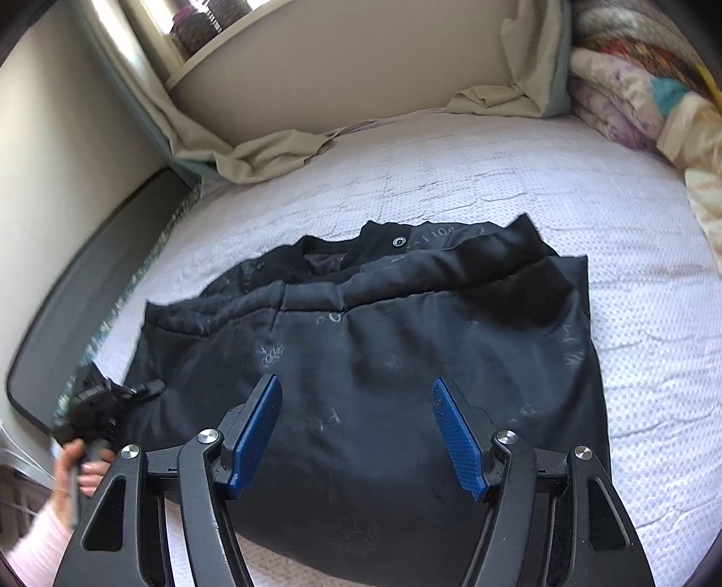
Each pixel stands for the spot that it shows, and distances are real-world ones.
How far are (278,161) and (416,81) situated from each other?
0.463m

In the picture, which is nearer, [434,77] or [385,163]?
[385,163]

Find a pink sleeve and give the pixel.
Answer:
(41, 543)

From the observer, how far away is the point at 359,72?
644mm

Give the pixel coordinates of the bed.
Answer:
[636, 362]

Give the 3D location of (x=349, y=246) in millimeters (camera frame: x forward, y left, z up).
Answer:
(368, 15, 61)

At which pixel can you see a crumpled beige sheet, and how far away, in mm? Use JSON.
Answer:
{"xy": [273, 153], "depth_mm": 755}

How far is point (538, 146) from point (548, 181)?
0.136 meters

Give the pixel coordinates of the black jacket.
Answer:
[380, 362]

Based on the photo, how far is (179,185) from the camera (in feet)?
3.188

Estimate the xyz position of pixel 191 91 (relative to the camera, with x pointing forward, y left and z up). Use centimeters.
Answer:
(68.7, 58.5, 72.1)

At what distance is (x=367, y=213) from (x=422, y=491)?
1.267 ft

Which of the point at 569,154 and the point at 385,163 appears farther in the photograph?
the point at 385,163

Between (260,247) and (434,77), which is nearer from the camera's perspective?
(260,247)

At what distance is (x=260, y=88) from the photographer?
2.284 feet

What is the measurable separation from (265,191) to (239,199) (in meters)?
0.107

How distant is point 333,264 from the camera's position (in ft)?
1.143

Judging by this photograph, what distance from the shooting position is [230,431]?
0.074 metres

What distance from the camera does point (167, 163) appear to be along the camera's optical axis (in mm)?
914

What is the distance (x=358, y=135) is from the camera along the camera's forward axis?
0.717 meters

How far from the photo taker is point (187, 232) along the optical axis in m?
0.763
